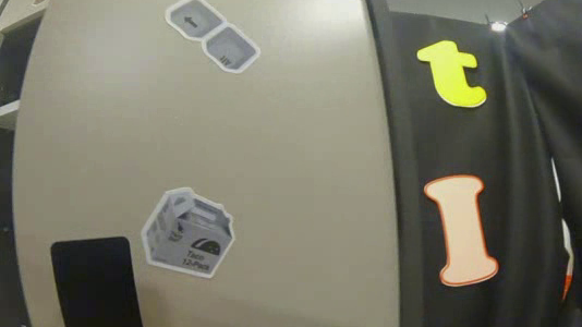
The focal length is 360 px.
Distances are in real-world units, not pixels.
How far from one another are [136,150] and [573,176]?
3.149 feet

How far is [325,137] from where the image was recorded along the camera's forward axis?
251mm

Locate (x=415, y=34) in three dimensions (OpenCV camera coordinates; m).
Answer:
(0.379, -0.479, 0.981)

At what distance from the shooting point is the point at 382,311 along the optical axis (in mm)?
229

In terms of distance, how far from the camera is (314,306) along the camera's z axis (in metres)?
0.23

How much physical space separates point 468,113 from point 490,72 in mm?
218

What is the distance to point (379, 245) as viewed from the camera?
23.9 centimetres

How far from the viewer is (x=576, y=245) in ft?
2.23

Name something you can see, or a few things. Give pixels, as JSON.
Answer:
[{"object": "black handle", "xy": [99, 319]}]

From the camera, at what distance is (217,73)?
25.4cm

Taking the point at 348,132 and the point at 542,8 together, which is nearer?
the point at 348,132

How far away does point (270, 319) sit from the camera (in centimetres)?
22.0

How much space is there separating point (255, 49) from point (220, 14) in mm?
52

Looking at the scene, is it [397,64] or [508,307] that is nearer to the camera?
[397,64]

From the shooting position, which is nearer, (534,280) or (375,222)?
(375,222)

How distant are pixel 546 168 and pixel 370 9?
0.84 m

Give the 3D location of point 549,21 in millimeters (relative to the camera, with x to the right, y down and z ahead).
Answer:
(717, -519, 716)

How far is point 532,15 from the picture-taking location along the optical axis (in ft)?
2.61
